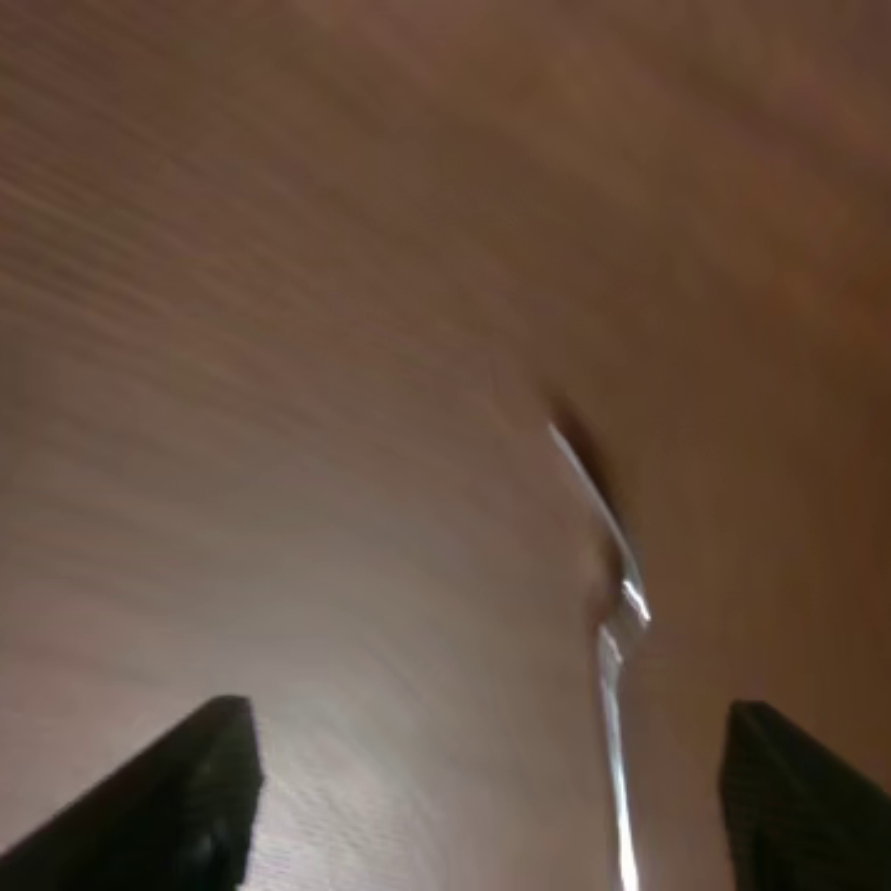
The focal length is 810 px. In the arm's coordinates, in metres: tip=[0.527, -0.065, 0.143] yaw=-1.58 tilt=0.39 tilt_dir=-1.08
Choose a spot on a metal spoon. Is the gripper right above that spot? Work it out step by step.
Metal spoon: at (627, 619)
Where the gripper would land: (309, 443)
Gap right in the picture ≈ 0.106 m
Gap up in the picture ≈ -0.070 m
Picture right, in the arm's axes = (cos(yaw), sin(yaw)) = (cos(-1.58), sin(-1.58)) = (-0.009, -1.000)
Picture up, in the arm's axes = (-sin(yaw), cos(yaw)) = (1.000, -0.009)
Move = gap right × picture right + gap up × picture up = 0.106 × (-0.009, -1.000) + (-0.070) × (1.000, -0.009) = (-0.071, -0.105) m
Target = tip + move = (0.527, -0.065) + (-0.071, -0.105) = (0.456, -0.170) m
Distance to move = √((-0.071)² + (-0.105)²) = 0.127 m
Lined up (within 0.02 m)? 0.127 ≥ 0.02, so no
